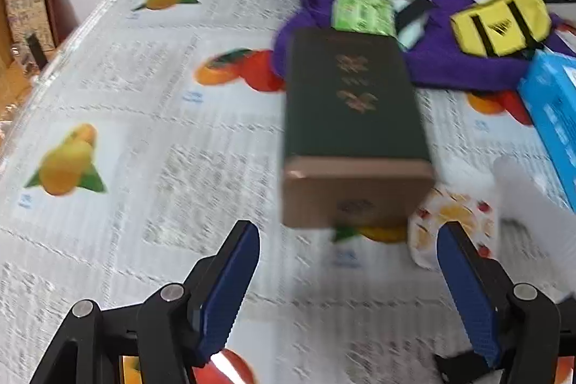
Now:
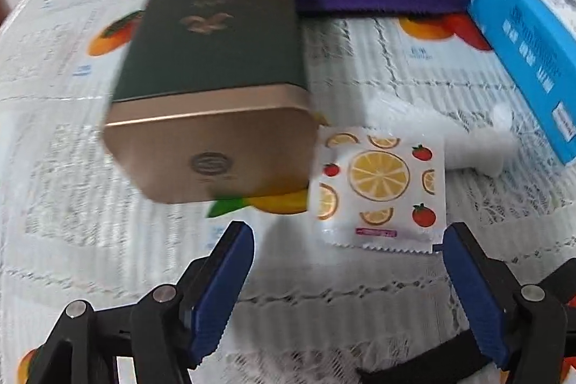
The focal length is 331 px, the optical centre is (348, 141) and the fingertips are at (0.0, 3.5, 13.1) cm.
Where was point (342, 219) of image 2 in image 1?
[430, 250]
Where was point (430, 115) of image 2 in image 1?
[489, 178]
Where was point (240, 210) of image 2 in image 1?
[354, 237]
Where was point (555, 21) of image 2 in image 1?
out of view
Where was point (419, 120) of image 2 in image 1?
[481, 181]
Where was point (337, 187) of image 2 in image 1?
[428, 228]
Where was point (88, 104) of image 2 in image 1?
[206, 132]
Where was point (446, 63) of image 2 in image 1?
[500, 136]
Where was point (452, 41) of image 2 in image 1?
[505, 116]
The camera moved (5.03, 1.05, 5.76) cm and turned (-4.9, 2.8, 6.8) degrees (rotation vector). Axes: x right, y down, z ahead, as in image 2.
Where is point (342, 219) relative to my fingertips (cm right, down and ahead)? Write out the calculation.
Same point in image 1: (430, 250)
Lens distortion: too large to triangulate
Depth ≈ 14.2 cm
Right of the camera = (x − centre x) × depth ÷ focal length = (342 − 348) × 14.2 ÷ 331 = -0.3 cm
Down from the camera = (y − centre y) × depth ÷ focal length = (219 − 141) × 14.2 ÷ 331 = 3.3 cm
Offset = (right, down, depth) − fingertips = (-0.3, 3.3, 14.2) − (0.0, 3.5, 13.1) = (-0.3, -0.2, 1.1) cm
Between the fingers? maybe
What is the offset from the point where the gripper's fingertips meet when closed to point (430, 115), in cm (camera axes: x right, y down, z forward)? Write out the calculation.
Same point in image 1: (489, 178)
Lens distortion: too large to triangulate
Depth ≈ 17.1 cm
Right of the camera ≈ 4.4 cm
Down from the camera ≈ -1.4 cm
Offset = (right, down, depth) − fingertips = (4.4, -1.4, 17.1) − (0.0, 3.5, 13.1) = (4.4, -4.9, 4.0) cm
Between the fingers? no
